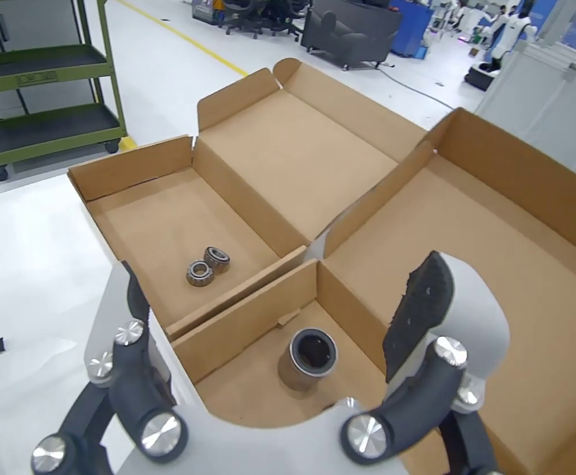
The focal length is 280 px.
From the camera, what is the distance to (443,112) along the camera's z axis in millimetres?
2843

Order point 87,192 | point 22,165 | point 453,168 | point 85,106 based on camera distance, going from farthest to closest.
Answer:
point 85,106 > point 22,165 > point 87,192 > point 453,168

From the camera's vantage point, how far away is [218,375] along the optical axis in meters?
0.304

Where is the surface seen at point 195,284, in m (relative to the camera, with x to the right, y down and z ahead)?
(-0.129, 0.063, 0.368)

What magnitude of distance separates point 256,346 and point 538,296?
31.2cm

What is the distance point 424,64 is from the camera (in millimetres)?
3920

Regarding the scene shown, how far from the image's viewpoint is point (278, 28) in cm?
364.5

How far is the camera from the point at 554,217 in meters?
0.277

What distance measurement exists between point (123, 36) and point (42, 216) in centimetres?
316.9

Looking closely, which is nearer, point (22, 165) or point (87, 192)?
point (87, 192)

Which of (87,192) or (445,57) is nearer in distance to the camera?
(87,192)

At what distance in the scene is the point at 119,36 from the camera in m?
2.547

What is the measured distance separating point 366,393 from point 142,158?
1.594 feet

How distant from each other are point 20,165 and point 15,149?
0.148m

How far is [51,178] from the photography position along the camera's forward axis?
45.3 cm

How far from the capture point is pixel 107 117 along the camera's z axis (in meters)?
1.418

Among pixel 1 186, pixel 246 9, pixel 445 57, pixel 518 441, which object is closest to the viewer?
pixel 518 441

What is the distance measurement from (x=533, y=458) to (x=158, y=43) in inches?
136.38

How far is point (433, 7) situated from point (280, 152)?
528.5cm

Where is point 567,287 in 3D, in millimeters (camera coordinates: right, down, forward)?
(283, 50, 264)

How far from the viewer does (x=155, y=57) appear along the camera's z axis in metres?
2.320

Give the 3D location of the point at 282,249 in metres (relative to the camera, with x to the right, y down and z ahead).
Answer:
(-0.012, 0.018, 0.418)

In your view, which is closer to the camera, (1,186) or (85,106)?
(1,186)
